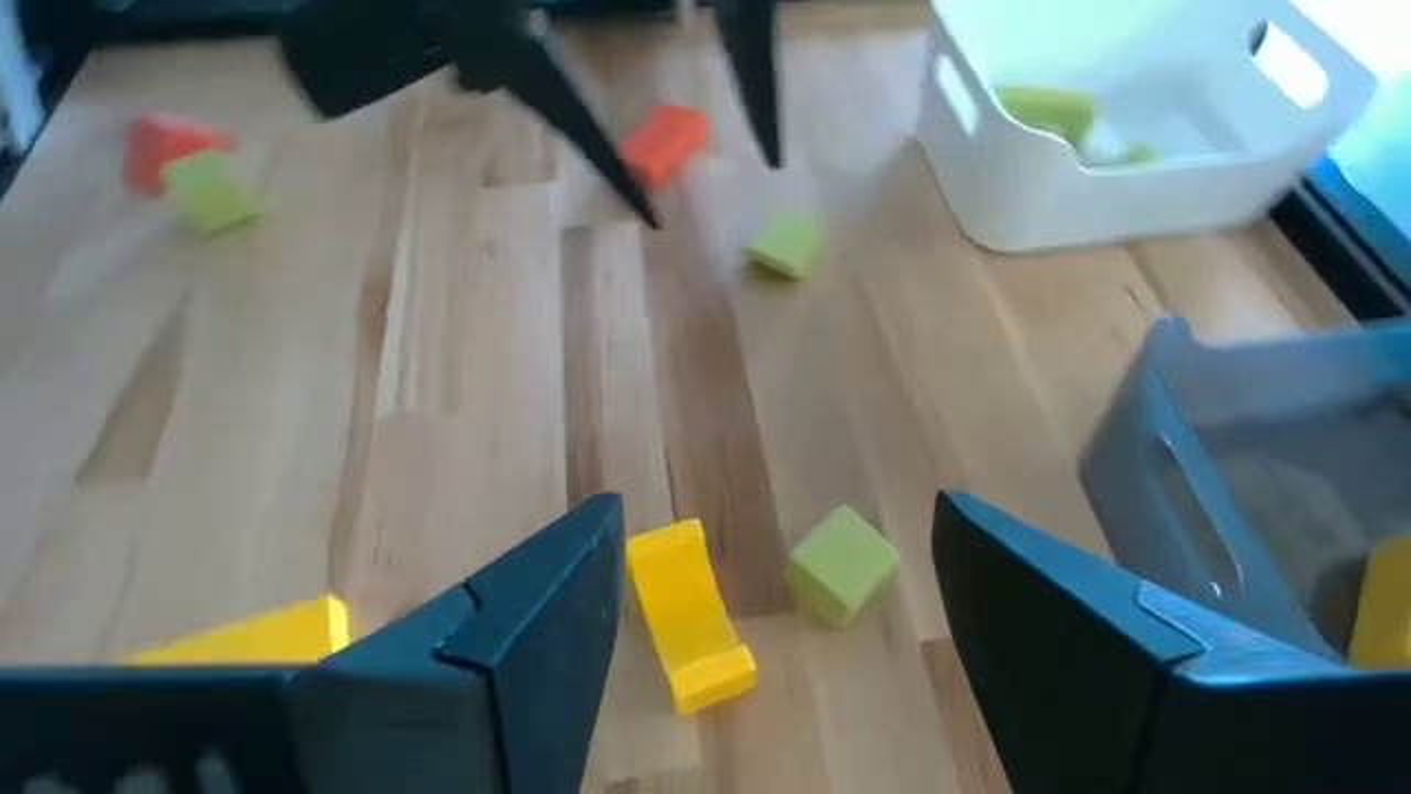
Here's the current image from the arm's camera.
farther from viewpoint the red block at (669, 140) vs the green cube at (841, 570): The red block
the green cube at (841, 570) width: 1.2 inches
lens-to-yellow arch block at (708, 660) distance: 10.2 inches
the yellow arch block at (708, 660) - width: 1.1 inches
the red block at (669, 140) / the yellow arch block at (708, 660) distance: 12.0 inches
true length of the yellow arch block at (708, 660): 2.5 inches
